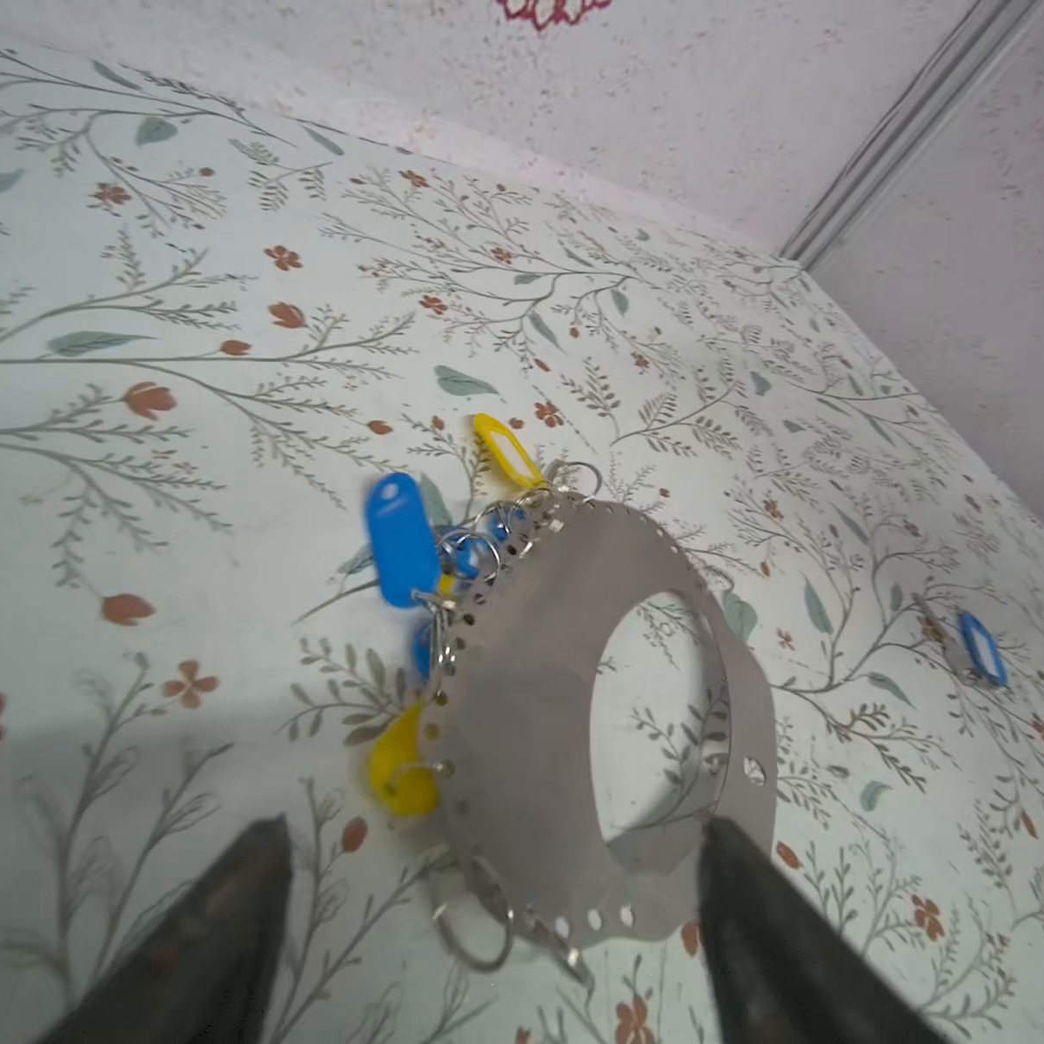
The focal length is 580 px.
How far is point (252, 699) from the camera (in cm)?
15.7
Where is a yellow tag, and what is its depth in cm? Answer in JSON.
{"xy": [502, 444], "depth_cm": 25.3}
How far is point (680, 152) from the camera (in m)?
0.548
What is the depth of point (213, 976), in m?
0.068
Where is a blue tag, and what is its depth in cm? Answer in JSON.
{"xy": [398, 524], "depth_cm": 20.4}
